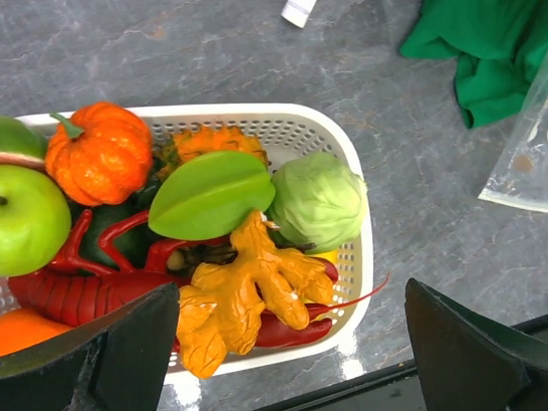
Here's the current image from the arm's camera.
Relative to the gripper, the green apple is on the left.
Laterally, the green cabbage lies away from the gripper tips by 2.0 cm to the right.
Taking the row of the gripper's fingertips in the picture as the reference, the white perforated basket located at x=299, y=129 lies above it.
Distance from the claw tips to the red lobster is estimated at 23.4 cm.
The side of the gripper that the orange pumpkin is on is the left.
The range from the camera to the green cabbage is 31.5 cm.
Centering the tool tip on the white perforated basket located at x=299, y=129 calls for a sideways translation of 0.7 cm to the right.
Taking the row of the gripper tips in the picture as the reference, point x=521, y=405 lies below it.
